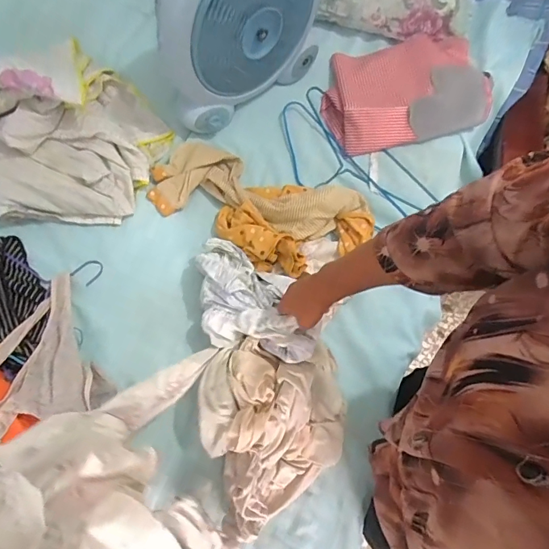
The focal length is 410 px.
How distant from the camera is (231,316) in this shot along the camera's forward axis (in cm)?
69.3

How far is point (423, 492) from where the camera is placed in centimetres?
28.1

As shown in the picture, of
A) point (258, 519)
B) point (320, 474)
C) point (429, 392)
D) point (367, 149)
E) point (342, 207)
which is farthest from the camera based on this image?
point (367, 149)

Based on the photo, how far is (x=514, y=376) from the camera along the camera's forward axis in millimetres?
233

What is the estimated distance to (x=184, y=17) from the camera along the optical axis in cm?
70.5

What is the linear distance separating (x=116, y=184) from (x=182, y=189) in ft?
0.406

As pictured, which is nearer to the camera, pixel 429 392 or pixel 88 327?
pixel 429 392

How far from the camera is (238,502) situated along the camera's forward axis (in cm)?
63.4

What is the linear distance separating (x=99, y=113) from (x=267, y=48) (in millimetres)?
356

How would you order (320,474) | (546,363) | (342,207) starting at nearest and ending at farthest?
(546,363)
(320,474)
(342,207)

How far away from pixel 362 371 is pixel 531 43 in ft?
2.874

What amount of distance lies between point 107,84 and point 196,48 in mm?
267

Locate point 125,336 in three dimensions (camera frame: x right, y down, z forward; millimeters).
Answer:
(-279, 116, 777)

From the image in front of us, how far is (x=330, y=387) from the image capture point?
72.1 cm

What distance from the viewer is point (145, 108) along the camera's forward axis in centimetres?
89.5

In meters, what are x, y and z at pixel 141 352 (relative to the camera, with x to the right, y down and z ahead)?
(-0.250, 0.147, 0.779)

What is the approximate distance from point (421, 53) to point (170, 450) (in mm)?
961

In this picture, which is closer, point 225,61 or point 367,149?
point 225,61

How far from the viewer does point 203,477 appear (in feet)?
2.329

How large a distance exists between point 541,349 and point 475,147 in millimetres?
834

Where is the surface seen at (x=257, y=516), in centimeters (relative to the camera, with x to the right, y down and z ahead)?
(-2.6, 37.4, 63.8)

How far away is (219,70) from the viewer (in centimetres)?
76.0

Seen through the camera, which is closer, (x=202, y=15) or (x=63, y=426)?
(x=63, y=426)
